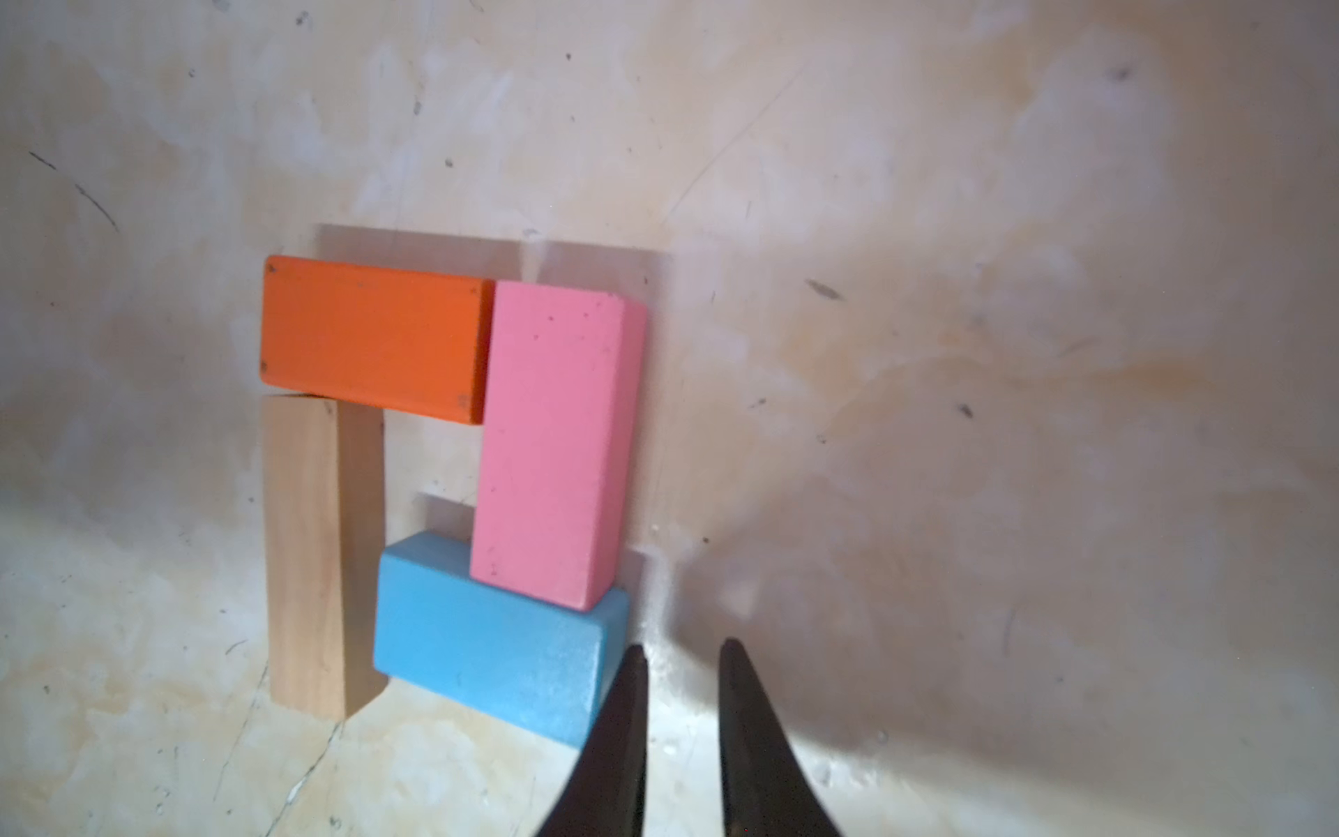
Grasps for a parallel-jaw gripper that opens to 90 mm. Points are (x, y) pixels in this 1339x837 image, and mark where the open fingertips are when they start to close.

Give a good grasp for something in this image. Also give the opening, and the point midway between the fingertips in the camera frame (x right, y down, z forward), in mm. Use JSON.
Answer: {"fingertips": [[401, 462], [692, 681]], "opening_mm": 86, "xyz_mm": [-32, 34, 111]}

